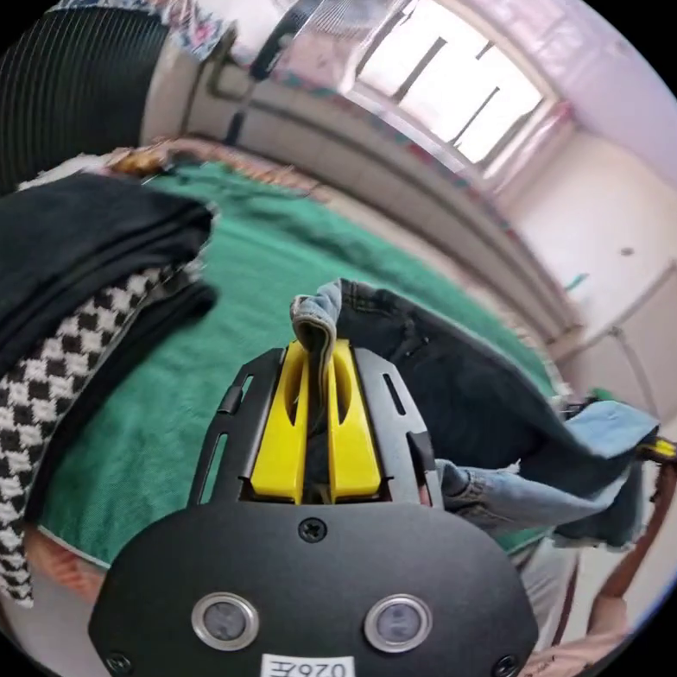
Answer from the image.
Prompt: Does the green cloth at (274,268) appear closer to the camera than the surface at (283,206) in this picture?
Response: yes

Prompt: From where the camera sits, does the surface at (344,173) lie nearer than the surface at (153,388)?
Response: no

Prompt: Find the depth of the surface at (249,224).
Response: 72.4 cm

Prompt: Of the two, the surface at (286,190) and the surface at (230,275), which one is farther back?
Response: the surface at (286,190)

